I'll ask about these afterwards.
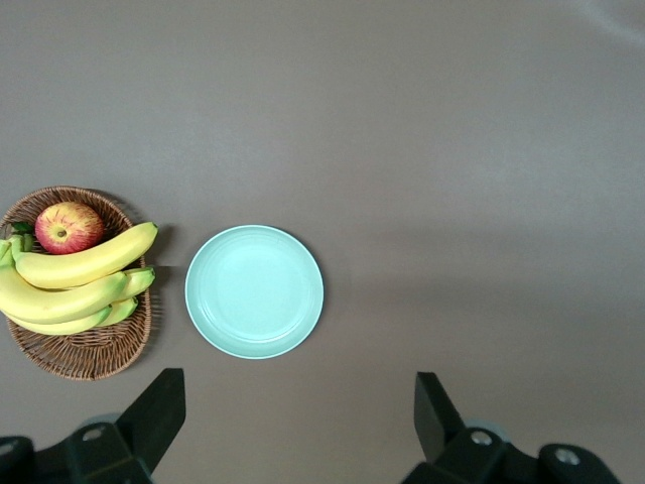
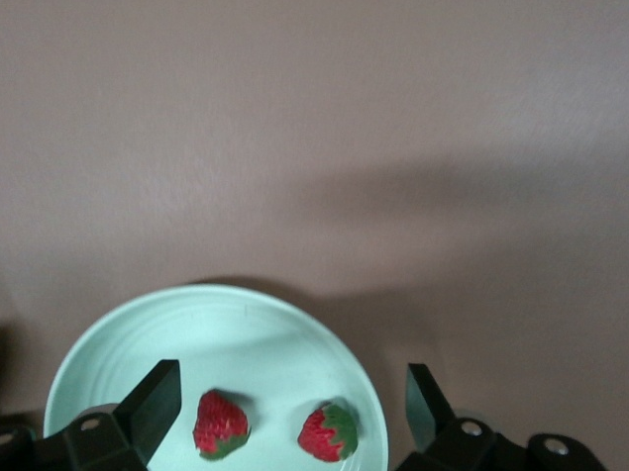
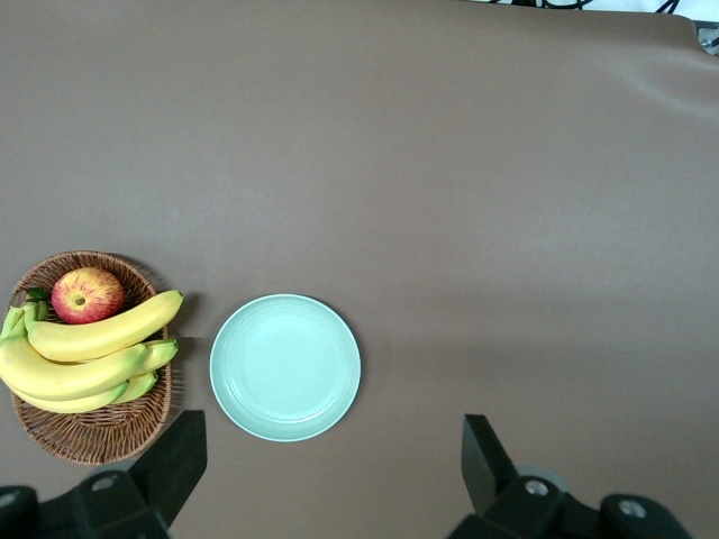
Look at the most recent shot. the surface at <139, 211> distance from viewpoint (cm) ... 57.9
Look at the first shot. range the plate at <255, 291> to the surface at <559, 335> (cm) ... 47.9
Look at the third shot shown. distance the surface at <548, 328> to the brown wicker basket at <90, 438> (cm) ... 64.0
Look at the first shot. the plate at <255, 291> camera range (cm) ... 58.0
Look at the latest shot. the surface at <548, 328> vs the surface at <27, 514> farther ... surface at <548, 328>
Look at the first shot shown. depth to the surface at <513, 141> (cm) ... 56.5
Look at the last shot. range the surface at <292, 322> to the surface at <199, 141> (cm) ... 27.3
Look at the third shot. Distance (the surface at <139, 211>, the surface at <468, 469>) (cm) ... 57.0
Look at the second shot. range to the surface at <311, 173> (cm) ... 22.1
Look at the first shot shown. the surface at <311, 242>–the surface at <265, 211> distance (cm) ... 8.1
